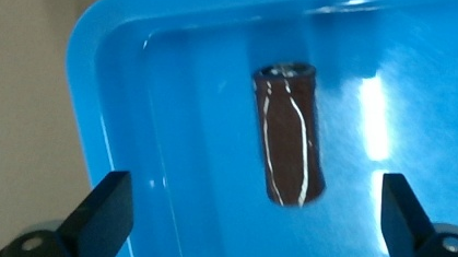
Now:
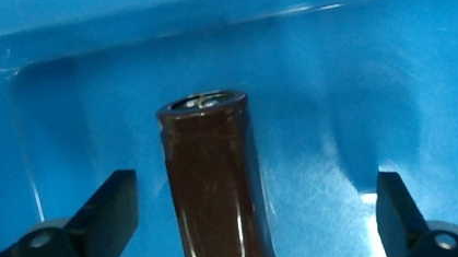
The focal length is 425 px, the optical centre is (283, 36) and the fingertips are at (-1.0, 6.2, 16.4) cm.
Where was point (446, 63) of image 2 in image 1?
out of view
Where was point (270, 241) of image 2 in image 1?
[322, 170]
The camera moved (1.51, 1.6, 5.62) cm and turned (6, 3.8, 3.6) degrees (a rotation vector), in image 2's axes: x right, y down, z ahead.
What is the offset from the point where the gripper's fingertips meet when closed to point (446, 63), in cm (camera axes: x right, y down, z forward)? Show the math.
Match in image 1: out of view, so can't triangulate
Depth ≈ 15.6 cm
Right of the camera = (x − centre x) × depth ÷ focal length = (446 − 283) × 15.6 ÷ 425 = 6.0 cm
Down from the camera = (y − centre y) × depth ÷ focal length = (63 − 36) × 15.6 ÷ 425 = 1.0 cm
Offset = (right, down, depth) − fingertips = (6.0, 1.0, 15.6) − (-1.0, 6.2, 16.4) = (7.0, -5.2, -0.8) cm
Would the fingertips close on that exact spot? no
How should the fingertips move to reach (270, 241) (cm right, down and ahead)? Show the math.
Match in image 1: (322, 170)
Lens distortion: small
Without the rotation = (322, 170) rotated by (-6, -3.8, -3.6) degrees = (305, 218)
Disparity in x = 305 − 270 = 35 px
Pixels from centre = 305 − 283 = 22 px
Depth = (focal length × move right − pixels from centre × move ahead) ÷ disparity = (425 × 1.51 − 22 × 5.62) ÷ 35 = (641.75 − 123.64) ÷ 35 = 518.11 ÷ 35 = 14.8 cm
Right of the camera = (x − centre x) × depth ÷ focal length = (270 − 283) × 14.8 ÷ 425 = -0.5 cm
Down from the camera = (y − centre y) × depth ÷ focal length = (241 − 36) × 14.8 ÷ 425 = 7.1 cm
Offset = (right, down, depth) − fingertips = (-0.5, 7.1, 14.8) − (-1.0, 6.2, 16.4) = (0.5, 0.9, -1.6) cm
Would the fingertips close on that exact spot? yes
